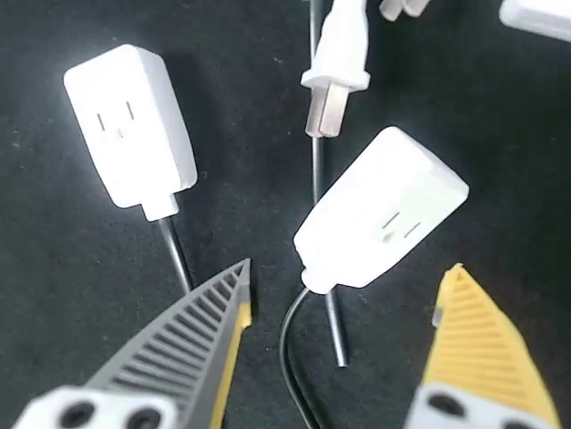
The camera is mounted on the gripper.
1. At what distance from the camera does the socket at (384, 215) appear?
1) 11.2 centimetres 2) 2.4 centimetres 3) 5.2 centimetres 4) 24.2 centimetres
1
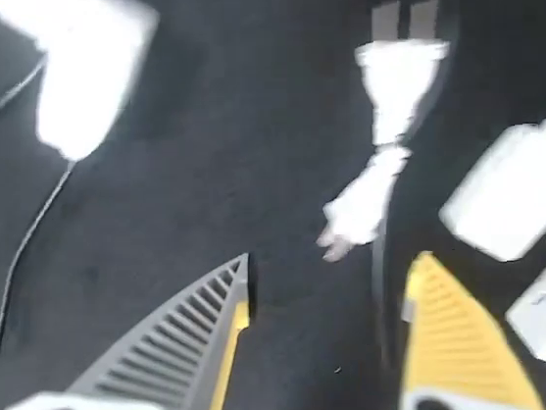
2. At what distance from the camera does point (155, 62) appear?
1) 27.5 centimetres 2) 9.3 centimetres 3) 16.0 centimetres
3
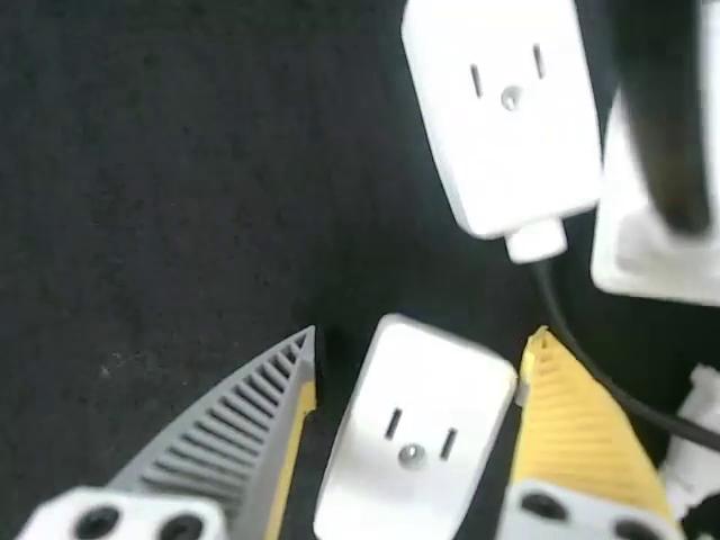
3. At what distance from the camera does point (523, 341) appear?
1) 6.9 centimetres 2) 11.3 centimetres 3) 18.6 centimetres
2
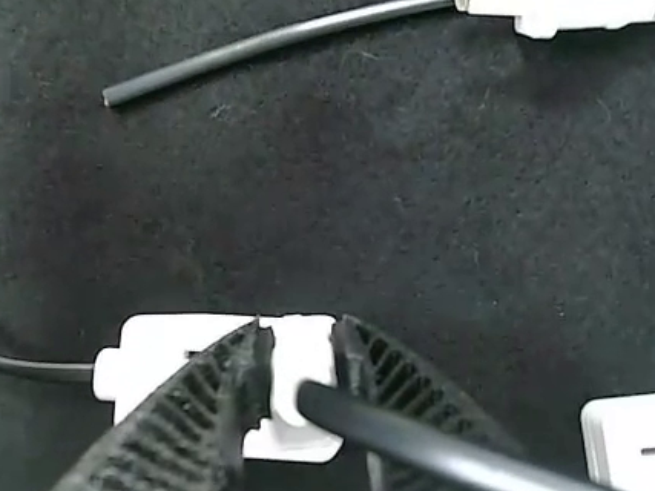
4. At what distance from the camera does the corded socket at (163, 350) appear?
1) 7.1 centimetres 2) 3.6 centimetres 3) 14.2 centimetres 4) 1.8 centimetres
3
